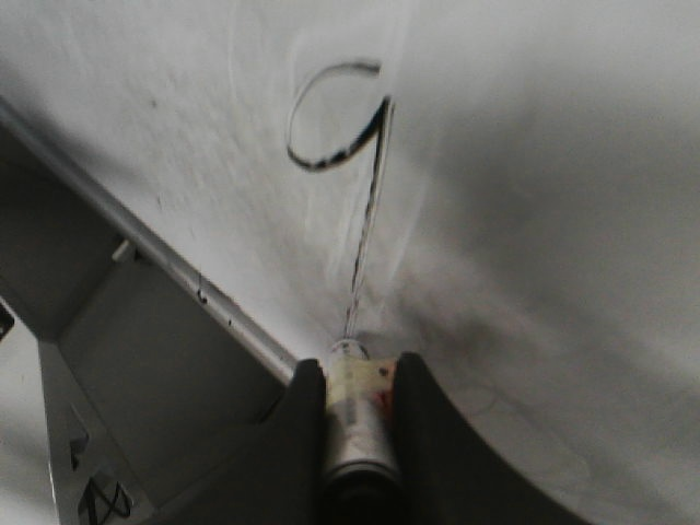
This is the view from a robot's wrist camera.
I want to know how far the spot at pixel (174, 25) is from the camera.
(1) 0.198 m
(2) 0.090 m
1
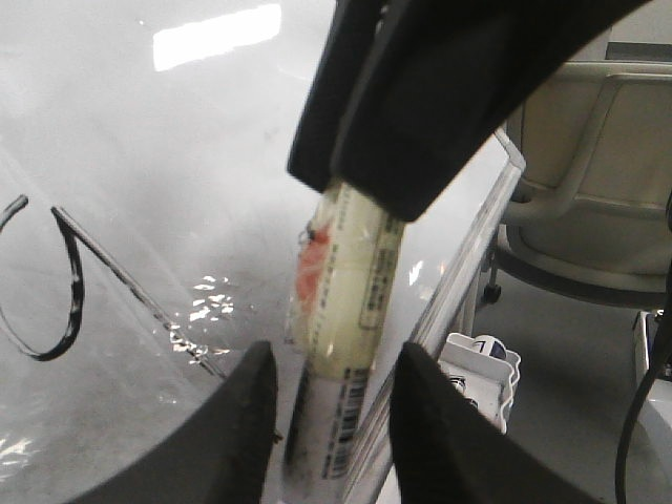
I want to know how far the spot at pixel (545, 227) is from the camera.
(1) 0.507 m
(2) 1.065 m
2
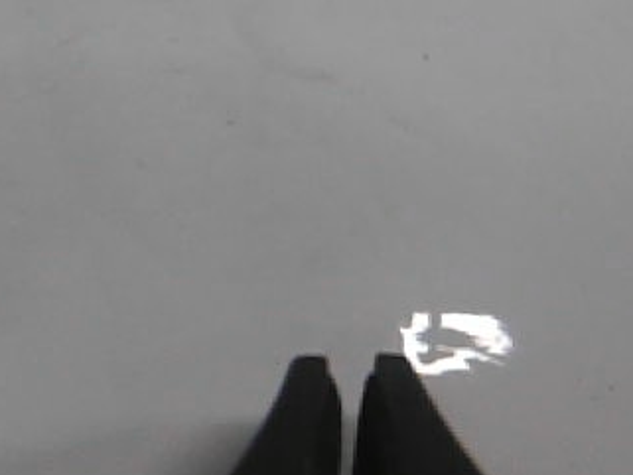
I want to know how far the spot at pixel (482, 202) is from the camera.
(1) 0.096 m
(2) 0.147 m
2
